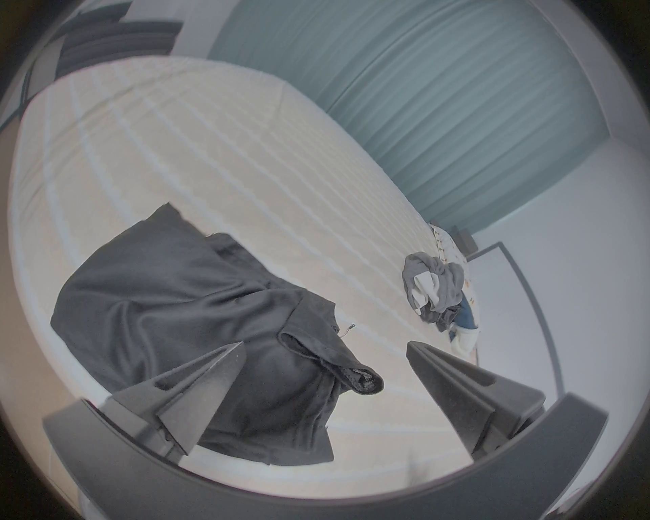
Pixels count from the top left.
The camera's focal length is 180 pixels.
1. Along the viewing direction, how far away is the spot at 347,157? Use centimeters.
70.0
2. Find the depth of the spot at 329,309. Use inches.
9.7
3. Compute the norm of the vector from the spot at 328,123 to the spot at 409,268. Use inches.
35.8
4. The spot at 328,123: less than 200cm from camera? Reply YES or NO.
YES
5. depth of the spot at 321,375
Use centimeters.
18.5
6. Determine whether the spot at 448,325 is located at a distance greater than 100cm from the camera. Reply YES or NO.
NO
